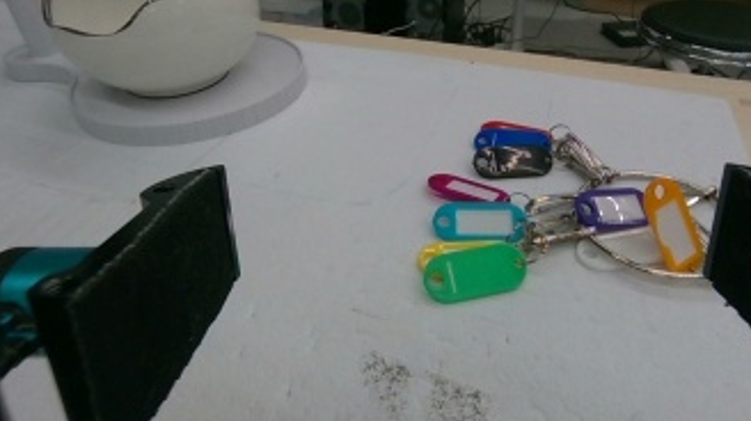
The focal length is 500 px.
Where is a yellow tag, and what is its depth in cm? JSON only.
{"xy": [667, 211], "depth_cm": 22.7}
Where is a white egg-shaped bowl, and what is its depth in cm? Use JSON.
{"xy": [147, 8], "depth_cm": 28.4}
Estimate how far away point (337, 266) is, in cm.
23.6
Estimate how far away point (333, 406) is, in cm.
18.1
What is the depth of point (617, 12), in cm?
228.8
